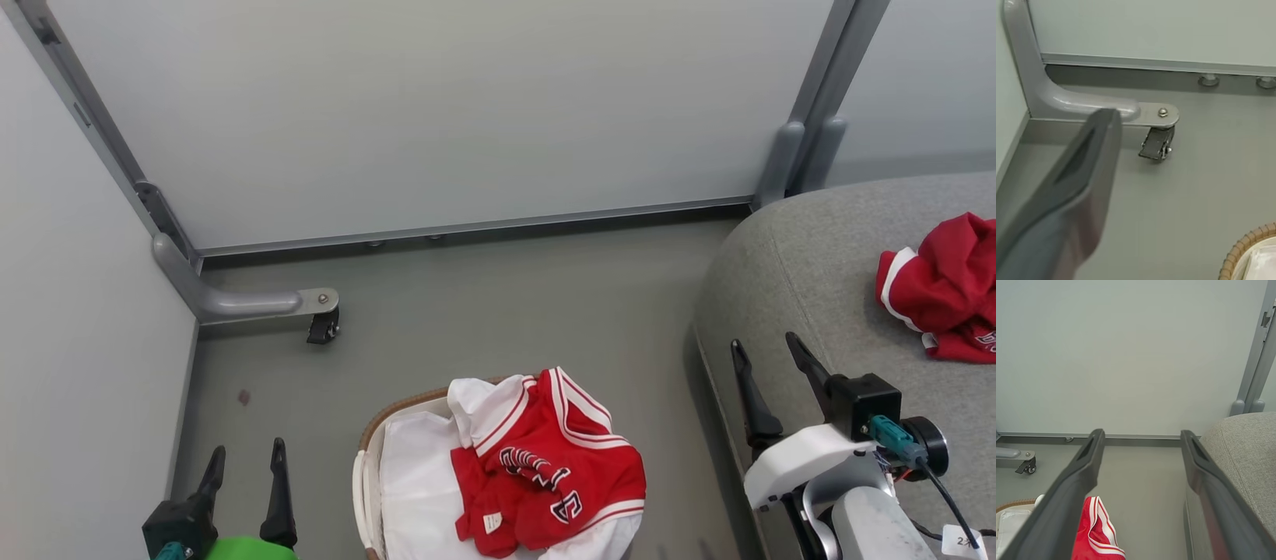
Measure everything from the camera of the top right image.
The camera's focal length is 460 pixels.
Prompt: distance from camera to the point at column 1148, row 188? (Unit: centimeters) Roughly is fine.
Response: 65 cm

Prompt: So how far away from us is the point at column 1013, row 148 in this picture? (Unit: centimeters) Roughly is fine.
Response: 62 cm

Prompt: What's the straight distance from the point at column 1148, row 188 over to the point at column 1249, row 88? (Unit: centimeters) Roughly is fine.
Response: 28 cm

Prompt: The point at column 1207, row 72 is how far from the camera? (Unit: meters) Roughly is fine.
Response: 0.73 m

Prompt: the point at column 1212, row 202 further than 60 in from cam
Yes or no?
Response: no

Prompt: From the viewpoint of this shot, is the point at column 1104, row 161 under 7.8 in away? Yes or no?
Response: yes

